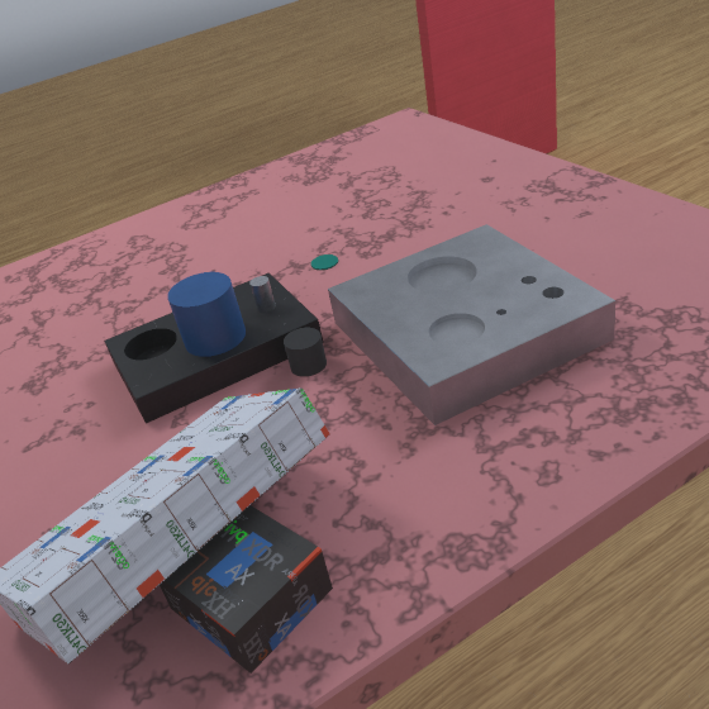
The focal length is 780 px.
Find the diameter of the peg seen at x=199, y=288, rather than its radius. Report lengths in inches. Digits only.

1.8

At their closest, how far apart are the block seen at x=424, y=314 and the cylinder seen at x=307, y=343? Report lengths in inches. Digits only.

1.0

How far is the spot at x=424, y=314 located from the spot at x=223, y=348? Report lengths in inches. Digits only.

5.8

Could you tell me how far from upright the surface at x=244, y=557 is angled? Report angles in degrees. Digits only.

90

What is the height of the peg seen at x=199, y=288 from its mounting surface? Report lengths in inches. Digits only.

1.7

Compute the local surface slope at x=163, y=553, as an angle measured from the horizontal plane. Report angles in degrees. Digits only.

63

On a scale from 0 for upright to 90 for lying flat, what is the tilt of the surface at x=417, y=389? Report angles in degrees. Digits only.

0

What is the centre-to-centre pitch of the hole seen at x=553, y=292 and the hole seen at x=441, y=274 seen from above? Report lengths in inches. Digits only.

3.4

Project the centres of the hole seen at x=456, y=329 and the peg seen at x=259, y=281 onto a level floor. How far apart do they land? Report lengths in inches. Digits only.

6.4

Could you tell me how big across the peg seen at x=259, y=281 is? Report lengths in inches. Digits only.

0.6

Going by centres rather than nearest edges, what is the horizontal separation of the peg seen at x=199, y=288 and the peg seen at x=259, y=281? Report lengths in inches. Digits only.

1.9

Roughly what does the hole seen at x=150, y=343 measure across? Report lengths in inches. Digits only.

1.6

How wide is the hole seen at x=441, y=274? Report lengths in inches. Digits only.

2.1

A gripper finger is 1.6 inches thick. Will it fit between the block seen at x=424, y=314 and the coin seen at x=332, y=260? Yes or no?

Yes

